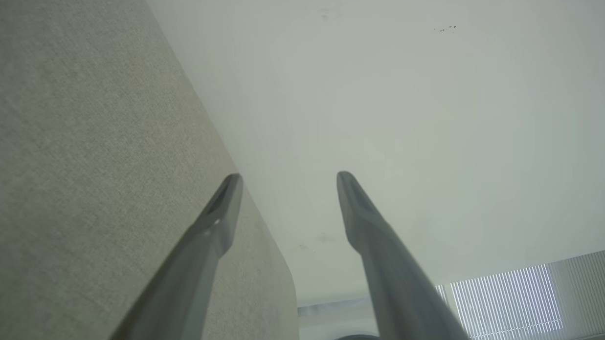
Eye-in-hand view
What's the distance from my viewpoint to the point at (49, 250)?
Somewhere near 13.0 cm.
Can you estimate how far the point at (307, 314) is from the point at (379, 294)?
135.9 cm or so.
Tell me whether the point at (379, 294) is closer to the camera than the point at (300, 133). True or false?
True.
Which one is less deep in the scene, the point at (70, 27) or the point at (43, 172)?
The point at (43, 172).
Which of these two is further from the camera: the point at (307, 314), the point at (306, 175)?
The point at (307, 314) sits farther back.
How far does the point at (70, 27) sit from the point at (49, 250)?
Approximately 16.9 cm.
